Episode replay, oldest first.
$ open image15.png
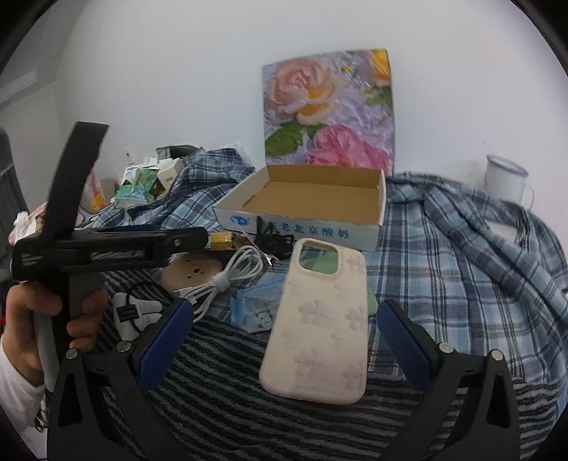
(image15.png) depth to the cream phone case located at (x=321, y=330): 5.7 inches
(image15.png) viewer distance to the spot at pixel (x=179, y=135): 26.0 inches
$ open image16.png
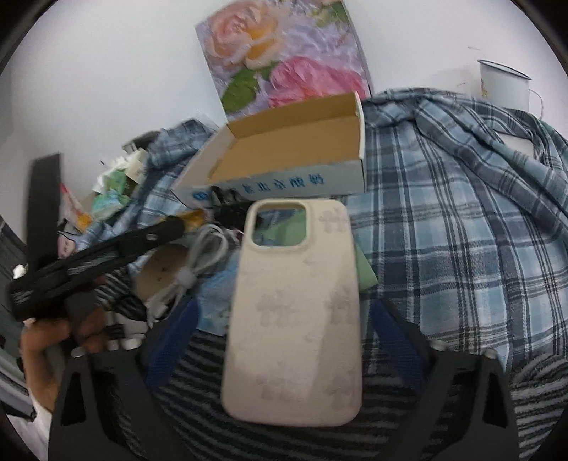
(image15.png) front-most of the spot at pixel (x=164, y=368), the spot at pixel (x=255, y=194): the spot at pixel (x=164, y=368)
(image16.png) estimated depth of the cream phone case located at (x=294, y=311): 4.4 inches
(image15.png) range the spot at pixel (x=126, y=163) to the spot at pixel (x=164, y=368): 49.2 inches
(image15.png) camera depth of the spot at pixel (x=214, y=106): 21.4 inches
